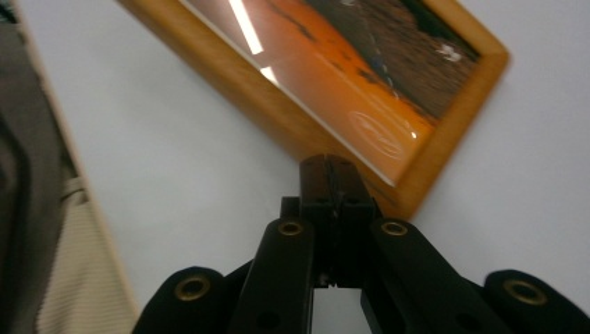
What depth does the camera see point x=381, y=312 at (mm)?
Answer: 67 millimetres
If you measured from the camera, would point x=20, y=252 or point x=518, y=188 be closer?
Answer: point x=518, y=188
Checking: how far is point x=523, y=16 from point x=518, y=188 (mm)?
Answer: 125 millimetres
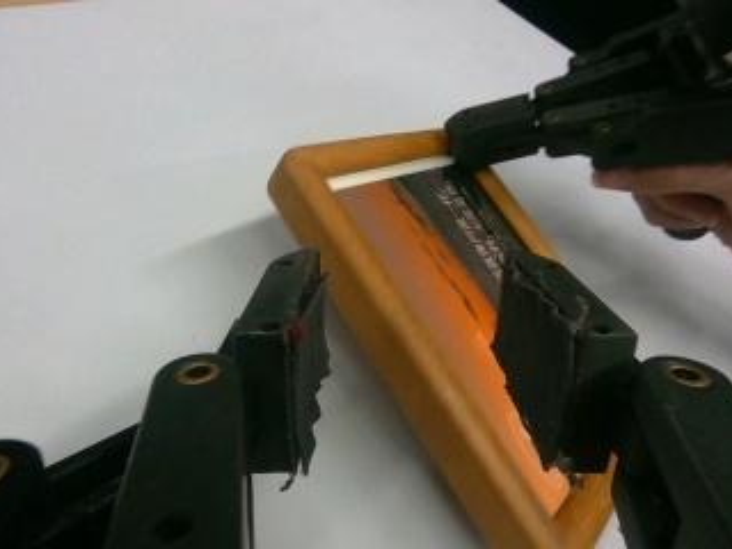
What depth does the camera see point x=69, y=154 at (mm)?
Answer: 244 millimetres
If you measured from the camera, would point x=300, y=216 or point x=37, y=202 be closer?
Answer: point x=300, y=216
Checking: how far is point x=37, y=202 from point x=710, y=287 (mm)?
Answer: 390 millimetres
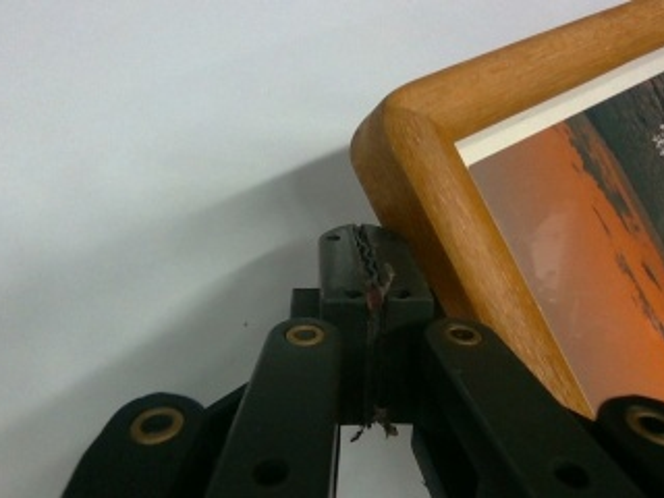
What depth does the camera see point x=140, y=241 at (mm)?
Answer: 128 millimetres
If you measured from the camera, would point x=67, y=370 or point x=306, y=374 be closer?
Answer: point x=306, y=374
Checking: how far is point x=77, y=137 from point x=140, y=241 (mm)?
Answer: 42 millimetres
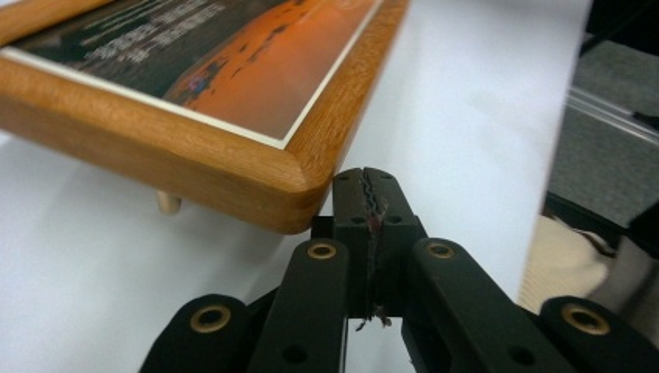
What depth does the camera see point x=418, y=100 at (mm)?
Answer: 180 millimetres
If you measured from the camera, would point x=617, y=145 or point x=100, y=94 be closer?
Answer: point x=100, y=94
Checking: how far is point x=456, y=73 from point x=100, y=94 (mm)?
Answer: 172 millimetres
